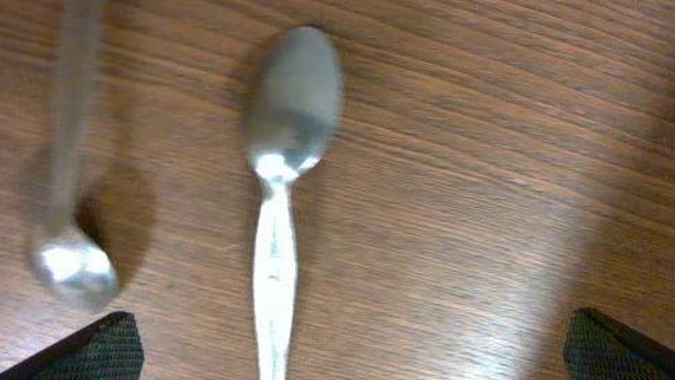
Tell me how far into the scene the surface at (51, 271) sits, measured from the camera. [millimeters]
141 mm
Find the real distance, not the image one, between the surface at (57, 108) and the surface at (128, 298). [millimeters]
67 mm
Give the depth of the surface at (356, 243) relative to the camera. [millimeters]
150 mm
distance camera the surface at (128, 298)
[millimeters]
159 mm
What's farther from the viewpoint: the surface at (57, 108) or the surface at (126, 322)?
the surface at (57, 108)
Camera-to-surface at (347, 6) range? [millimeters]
131 mm
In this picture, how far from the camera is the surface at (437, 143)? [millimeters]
140 mm
